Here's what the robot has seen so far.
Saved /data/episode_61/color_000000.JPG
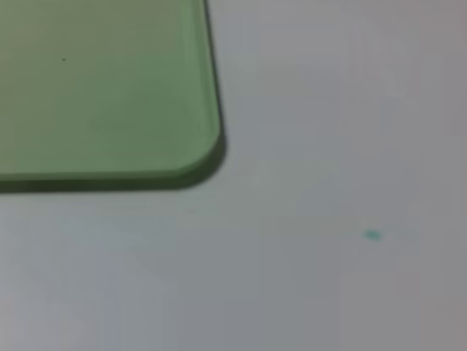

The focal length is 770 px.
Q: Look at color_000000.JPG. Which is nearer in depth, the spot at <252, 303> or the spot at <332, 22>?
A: I'd say the spot at <252, 303>.
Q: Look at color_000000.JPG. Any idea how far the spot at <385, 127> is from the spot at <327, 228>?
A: Approximately 3.2 inches.
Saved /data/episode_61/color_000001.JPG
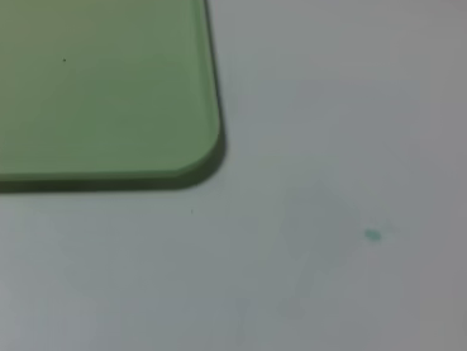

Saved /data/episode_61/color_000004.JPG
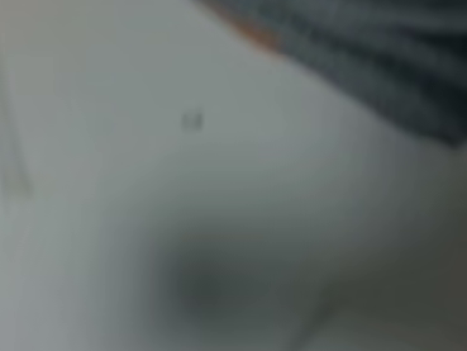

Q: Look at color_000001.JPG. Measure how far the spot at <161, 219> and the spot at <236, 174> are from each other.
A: It's about 2.0 inches.
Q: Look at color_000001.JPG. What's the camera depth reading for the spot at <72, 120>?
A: 17.0 inches from the camera.
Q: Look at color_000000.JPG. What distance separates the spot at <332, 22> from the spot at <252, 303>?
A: Looks like 8.2 inches.
